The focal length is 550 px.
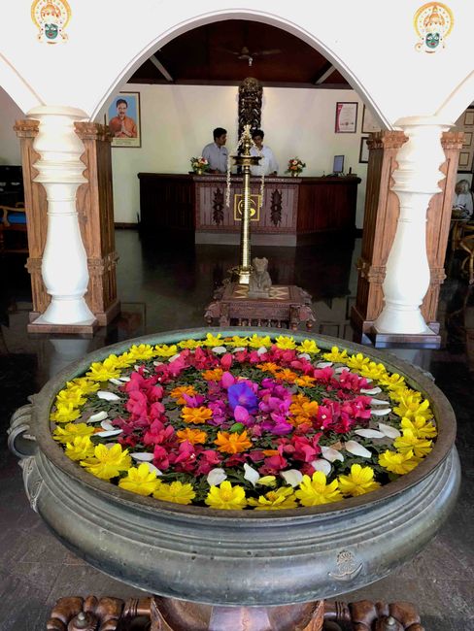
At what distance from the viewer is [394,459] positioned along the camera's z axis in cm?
123

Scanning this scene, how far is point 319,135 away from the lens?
37.1 feet

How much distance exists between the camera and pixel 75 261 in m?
4.52

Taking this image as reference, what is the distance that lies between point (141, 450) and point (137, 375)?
356 mm

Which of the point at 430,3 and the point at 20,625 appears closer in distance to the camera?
the point at 20,625

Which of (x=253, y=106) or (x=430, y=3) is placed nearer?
(x=430, y=3)

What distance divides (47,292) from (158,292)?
1.52m

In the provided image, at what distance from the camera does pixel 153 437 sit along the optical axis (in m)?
1.31

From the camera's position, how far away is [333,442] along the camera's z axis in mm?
1364

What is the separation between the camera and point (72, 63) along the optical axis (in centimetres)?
422

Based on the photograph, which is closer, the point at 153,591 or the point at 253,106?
the point at 153,591

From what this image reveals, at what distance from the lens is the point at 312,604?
1.34 metres

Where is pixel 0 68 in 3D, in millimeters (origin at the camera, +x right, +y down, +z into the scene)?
(-1793, -1874, 4184)

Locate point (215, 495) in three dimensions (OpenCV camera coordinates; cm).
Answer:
(-4, 36, 109)

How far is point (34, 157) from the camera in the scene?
446 cm

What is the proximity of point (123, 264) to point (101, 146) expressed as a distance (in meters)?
3.15

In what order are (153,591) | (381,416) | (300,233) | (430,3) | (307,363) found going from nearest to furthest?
(153,591)
(381,416)
(307,363)
(430,3)
(300,233)

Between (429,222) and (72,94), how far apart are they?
3.05m

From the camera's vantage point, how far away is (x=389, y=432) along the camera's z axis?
4.59ft

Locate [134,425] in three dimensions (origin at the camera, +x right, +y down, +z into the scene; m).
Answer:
(-0.26, 0.28, 1.40)

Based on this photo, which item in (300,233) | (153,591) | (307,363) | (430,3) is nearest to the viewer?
(153,591)

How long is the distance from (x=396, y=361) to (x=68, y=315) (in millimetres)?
3435

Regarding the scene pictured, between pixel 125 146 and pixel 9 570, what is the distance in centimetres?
1042
